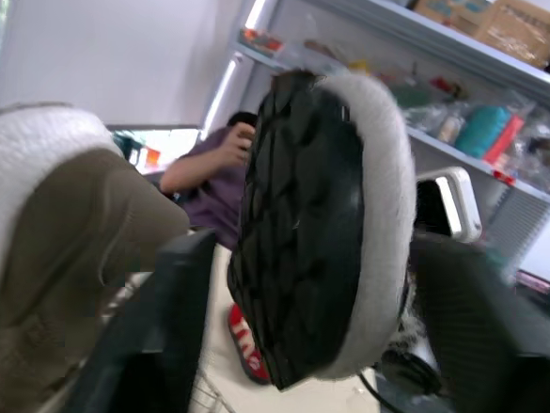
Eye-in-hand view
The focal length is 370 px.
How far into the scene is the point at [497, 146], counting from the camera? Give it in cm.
about 128.4 cm
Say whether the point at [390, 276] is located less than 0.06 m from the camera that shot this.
no
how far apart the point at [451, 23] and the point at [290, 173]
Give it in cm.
about 149.7 cm
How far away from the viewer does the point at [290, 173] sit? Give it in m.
about 0.100 m
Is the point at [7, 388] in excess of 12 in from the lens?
no
